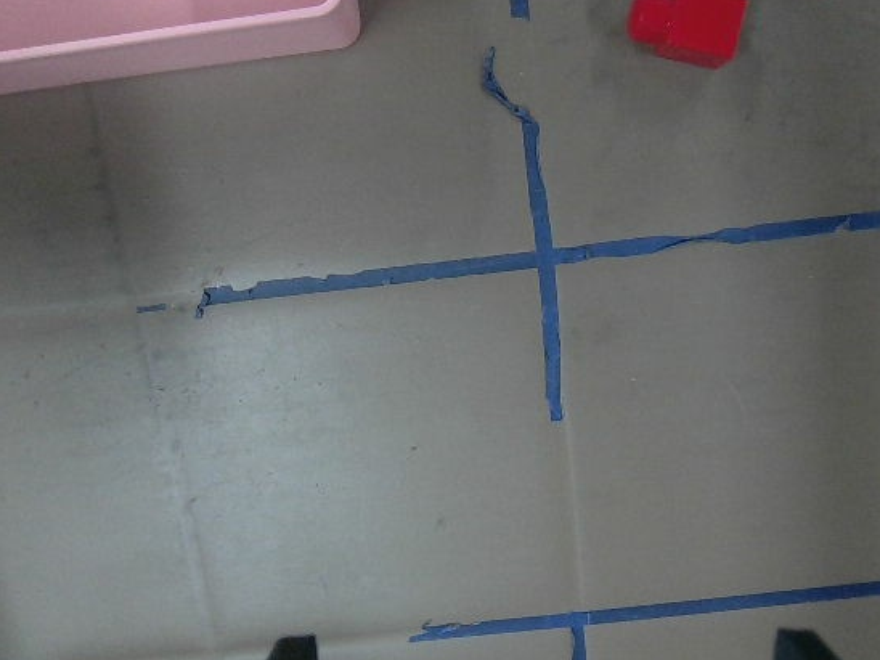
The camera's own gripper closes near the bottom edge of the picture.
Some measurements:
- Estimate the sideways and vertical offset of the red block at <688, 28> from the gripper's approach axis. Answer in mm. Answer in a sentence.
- The alignment correction needed for the red block at <688, 28> in the gripper's own frame is 93 mm to the right and 216 mm up.
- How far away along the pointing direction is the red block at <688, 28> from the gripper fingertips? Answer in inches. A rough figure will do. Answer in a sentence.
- The forward offset of the red block at <688, 28> from the gripper's fingertips along the tool axis is 10 in.
